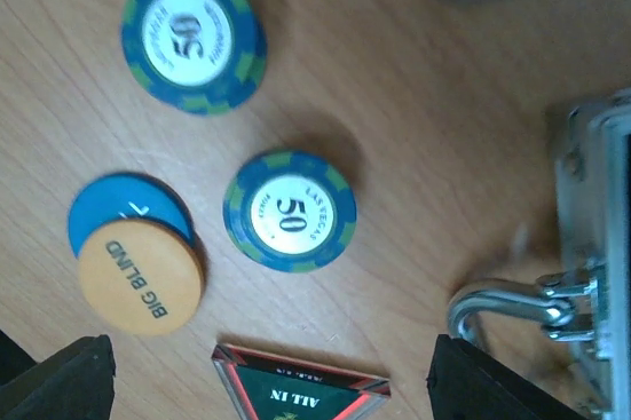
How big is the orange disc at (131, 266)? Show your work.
Actual size ≈ 4.7 cm
Edge pixels: (96, 231), (186, 320)
Apparent size = √((186 - 96)² + (320 - 231)²) = 127 px
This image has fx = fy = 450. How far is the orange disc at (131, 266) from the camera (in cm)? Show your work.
Distance = focal length × actual size / apparent size = 450 × 4.7 / 127 = 16.7 cm
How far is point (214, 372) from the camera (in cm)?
18.7
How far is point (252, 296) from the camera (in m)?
0.172
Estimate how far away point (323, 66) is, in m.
0.140
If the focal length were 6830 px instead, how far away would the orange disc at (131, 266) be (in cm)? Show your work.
Distance = focal length × actual size / apparent size = 6830 × 4.7 / 127 = 252.8 cm
